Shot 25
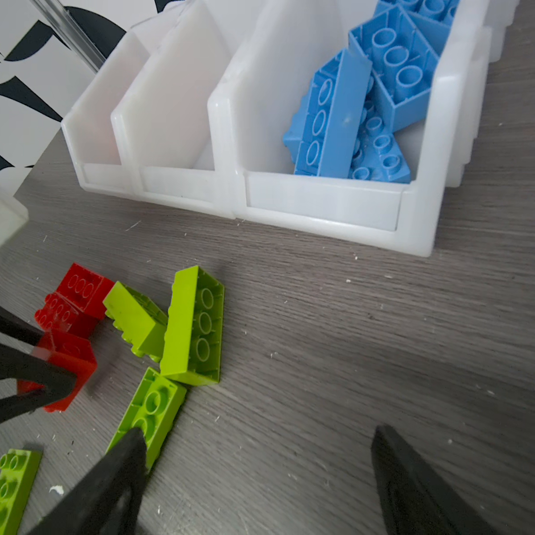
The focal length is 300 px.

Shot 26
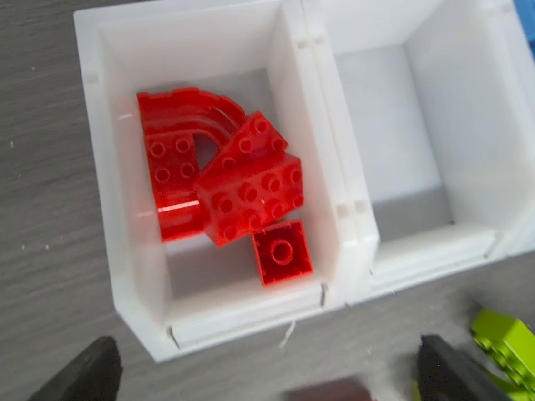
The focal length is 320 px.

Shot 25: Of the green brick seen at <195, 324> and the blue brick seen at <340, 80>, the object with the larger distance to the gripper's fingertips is the blue brick.
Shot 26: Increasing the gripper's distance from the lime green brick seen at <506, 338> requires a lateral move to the left.
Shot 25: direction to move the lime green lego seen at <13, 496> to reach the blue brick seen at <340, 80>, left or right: right
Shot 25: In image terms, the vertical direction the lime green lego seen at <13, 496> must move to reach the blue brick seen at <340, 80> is up.
